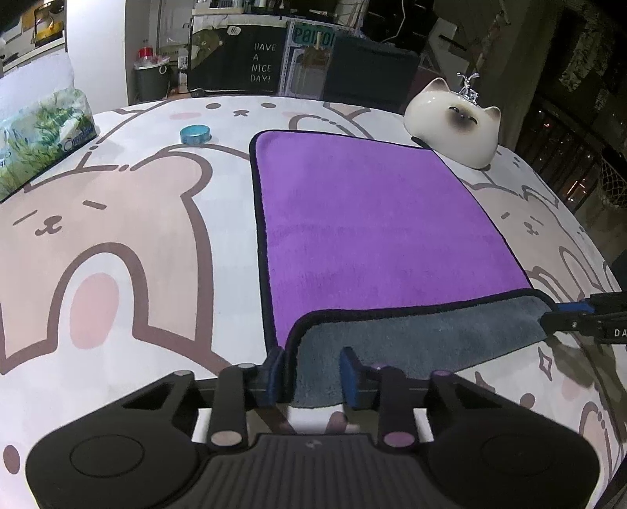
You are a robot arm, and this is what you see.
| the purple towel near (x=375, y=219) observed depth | 270 mm |
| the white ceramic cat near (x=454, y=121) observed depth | 377 mm |
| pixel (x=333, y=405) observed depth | 166 mm |
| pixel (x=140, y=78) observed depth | 1312 mm |
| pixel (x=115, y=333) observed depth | 162 mm |
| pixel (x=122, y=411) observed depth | 64 mm |
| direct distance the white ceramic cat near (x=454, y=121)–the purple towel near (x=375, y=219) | 285 mm |
